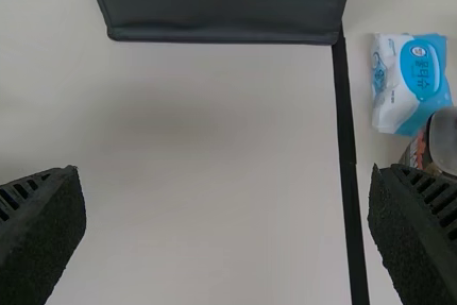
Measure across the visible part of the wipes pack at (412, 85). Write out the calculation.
Physical span ≈ 8.3 cm
Endpoints: (373, 85), (447, 85)
Apparent span = 447 − 373 = 74 px
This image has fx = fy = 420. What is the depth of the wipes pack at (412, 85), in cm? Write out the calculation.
Distance = focal length × physical span / apparent span = 420 × 8.3 / 74 = 47.1 cm
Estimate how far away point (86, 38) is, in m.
0.546
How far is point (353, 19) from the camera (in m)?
0.567
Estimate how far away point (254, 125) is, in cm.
49.3
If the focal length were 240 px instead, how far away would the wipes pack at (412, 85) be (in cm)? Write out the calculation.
Distance = focal length × physical span / apparent span = 240 × 8.3 / 74 = 26.9 cm
